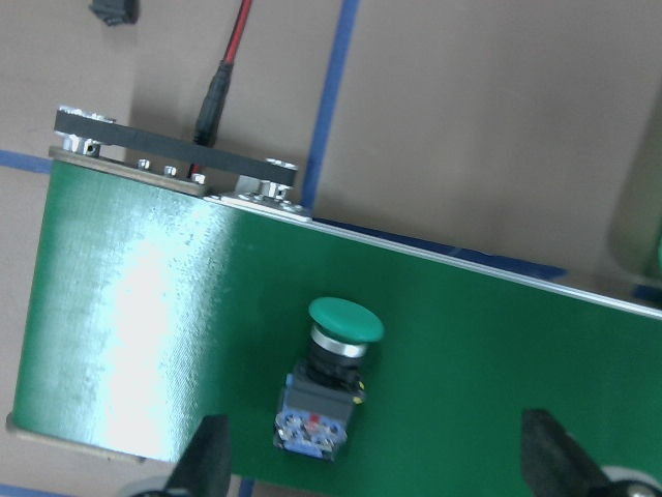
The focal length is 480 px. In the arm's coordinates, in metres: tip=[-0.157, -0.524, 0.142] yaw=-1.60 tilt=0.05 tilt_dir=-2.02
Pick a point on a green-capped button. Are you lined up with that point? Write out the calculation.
Green-capped button: at (348, 321)
Spot straight below the gripper: (352, 342)
Gap right in the image ~ -0.001 m
Gap up in the image ~ 0.010 m
Image right, in the arm's axes = (cos(yaw), sin(yaw)) = (cos(-1.60), sin(-1.60)) = (-0.029, -1.000)
Image up, in the arm's axes = (-sin(yaw), cos(yaw)) = (1.000, -0.029)
Move = gap right * image right + gap up * image up = -0.001 * (-0.029, -1.000) + 0.010 * (1.000, -0.029) = (0.010, 0.001) m
New position = tip + move = (-0.157, -0.524) + (0.010, 0.001) = (-0.147, -0.523) m
Distance to move = sqrt(0.010**2 + 0.001**2) = 0.010 m
Lined up (within 0.02 m)? 0.010 < 0.02, so yes
